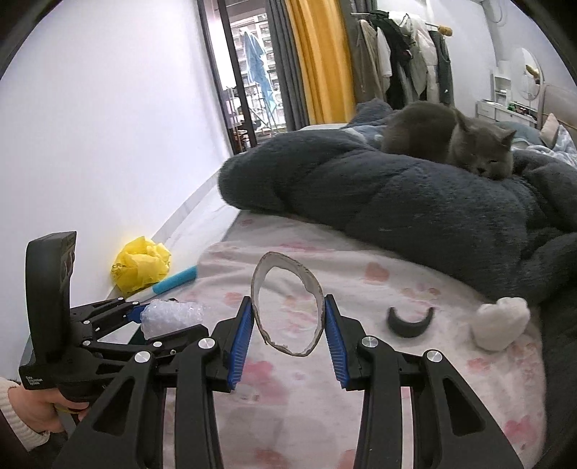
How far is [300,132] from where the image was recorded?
0.32 meters

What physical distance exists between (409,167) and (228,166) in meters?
0.29

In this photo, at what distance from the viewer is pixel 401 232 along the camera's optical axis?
24.6cm

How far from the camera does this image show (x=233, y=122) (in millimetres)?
2111

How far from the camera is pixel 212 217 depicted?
1.42 m

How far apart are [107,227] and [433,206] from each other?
4.150ft

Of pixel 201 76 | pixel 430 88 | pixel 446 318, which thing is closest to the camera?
pixel 446 318

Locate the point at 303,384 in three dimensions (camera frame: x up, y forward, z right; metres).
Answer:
(-0.119, 0.160, 0.013)

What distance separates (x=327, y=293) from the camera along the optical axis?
240 mm

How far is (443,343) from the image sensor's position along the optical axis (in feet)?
0.53

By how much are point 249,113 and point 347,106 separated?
1.03m

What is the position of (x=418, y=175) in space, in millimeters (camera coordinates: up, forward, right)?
(86, 236, 164)

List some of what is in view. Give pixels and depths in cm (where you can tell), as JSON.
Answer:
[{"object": "blanket", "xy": [397, 195], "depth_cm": 24.5}, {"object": "cardboard ring", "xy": [287, 307]}]

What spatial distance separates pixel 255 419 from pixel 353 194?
28.1cm

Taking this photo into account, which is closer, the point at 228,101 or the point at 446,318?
the point at 446,318

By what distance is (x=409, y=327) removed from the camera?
174mm

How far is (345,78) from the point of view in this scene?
1.38 metres

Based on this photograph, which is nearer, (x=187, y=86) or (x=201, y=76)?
(x=187, y=86)
